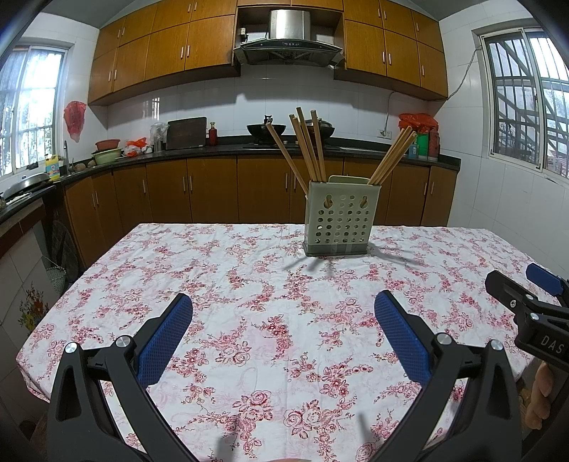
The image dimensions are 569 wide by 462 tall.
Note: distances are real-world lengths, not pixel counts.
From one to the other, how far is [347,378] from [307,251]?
0.26 m

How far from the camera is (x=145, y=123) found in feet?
5.81

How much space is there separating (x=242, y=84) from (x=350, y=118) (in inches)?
42.90

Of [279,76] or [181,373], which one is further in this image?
[279,76]

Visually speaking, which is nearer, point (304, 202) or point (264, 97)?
point (304, 202)

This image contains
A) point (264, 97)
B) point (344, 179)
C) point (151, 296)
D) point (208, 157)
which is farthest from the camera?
point (264, 97)

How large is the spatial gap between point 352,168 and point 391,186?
1.179 ft

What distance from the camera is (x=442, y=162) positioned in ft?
5.58

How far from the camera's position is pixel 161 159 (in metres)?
1.42

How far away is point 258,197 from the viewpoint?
1.57 meters

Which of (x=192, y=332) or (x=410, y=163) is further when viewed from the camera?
(x=410, y=163)

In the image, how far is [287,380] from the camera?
0.18 meters

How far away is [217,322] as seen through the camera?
0.26 m

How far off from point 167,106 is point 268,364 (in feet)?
7.78

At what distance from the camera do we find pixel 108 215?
1.41m

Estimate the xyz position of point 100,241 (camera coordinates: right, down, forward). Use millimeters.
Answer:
(-1481, 88, 1309)

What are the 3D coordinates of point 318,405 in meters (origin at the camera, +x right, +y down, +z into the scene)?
(0.032, 0.164, 0.156)

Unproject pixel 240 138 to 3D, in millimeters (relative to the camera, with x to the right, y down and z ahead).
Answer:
(-401, -862, 1903)

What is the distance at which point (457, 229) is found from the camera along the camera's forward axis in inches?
22.90

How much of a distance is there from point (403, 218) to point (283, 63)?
1.77 meters

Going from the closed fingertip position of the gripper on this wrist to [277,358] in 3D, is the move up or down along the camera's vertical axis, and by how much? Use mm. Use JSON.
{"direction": "down", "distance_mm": 104}

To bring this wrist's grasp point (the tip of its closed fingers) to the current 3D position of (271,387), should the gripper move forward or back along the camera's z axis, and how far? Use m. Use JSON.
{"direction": "forward", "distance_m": 0.045}

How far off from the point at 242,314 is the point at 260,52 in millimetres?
1894

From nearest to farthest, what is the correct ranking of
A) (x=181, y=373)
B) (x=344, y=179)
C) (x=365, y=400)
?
(x=365, y=400) < (x=181, y=373) < (x=344, y=179)

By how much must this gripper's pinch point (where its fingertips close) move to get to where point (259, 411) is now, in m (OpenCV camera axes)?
(-0.022, 0.130, 0.019)

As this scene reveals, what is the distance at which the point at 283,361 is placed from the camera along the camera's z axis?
0.21m

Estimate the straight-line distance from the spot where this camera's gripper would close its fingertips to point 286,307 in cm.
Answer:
17.3
